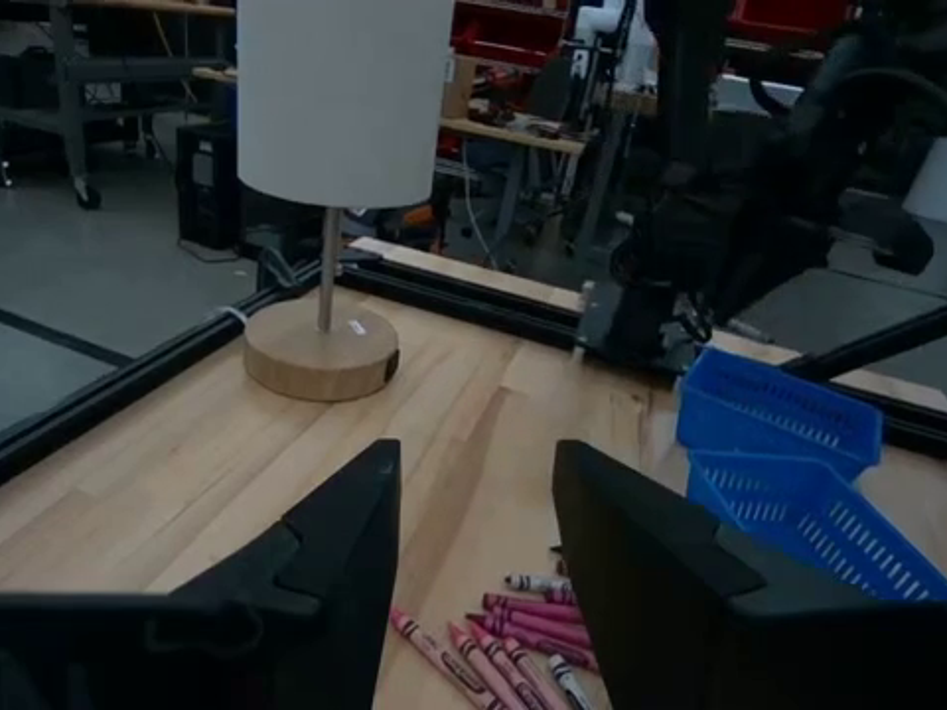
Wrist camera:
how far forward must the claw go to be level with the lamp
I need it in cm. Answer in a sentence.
Projected onto the approach axis, the distance from the fingertips to the lamp comes to 36.9 centimeters.
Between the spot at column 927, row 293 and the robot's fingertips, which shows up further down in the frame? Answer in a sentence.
In the frame, the robot's fingertips appear further down.
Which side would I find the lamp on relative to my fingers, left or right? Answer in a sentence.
The lamp lies to the gripper's left.
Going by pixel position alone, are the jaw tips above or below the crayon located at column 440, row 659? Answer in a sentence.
The jaw tips appear above the crayon located at column 440, row 659 in the photo.
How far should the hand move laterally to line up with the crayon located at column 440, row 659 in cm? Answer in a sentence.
The left/right gap between the gripper fingers and the crayon located at column 440, row 659 measures 0.2 centimeters left.
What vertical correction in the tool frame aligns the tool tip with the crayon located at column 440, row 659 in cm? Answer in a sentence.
In the wrist view, the vertical jog that puts the tool tip in line with the crayon located at column 440, row 659 is 21.0 centimeters down.
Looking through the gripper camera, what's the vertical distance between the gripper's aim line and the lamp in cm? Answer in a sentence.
In the wrist view, the vertical jog that puts the tool tip in line with the lamp is 10.0 centimeters up.
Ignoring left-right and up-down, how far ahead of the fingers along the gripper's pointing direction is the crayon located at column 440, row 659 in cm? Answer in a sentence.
Along the gripper's pointing direction, the crayon located at column 440, row 659 lies ahead of the fingertips by 16.7 centimeters.
